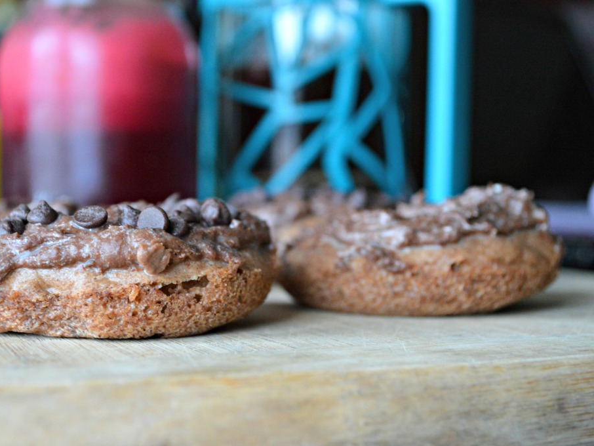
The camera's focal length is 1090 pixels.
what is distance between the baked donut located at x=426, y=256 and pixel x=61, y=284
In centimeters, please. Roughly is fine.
Approximately 10 cm
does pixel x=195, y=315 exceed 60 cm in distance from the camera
No
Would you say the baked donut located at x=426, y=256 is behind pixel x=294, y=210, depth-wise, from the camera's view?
No
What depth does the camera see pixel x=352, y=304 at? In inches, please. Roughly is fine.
Approximately 12 in
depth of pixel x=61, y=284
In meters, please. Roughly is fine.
Approximately 0.26 m
